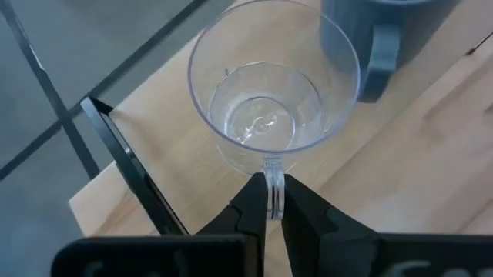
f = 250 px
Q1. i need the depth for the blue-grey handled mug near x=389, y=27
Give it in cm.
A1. In camera coordinates, the blue-grey handled mug near x=389, y=27 has a depth of 14.0 cm.

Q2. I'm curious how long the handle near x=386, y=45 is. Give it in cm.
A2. The overall length of the handle near x=386, y=45 works out to 4.6 cm.

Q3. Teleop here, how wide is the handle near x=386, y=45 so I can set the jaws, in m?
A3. A grasp on the handle near x=386, y=45 requires a jaw opening of about 0.015 m.

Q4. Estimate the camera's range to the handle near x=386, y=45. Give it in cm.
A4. The distance from the camera to the handle near x=386, y=45 is 13.8 cm.

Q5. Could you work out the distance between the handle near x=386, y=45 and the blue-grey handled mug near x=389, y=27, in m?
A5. As the crow flies, the handle near x=386, y=45 to the blue-grey handled mug near x=389, y=27 is 0.012 m.

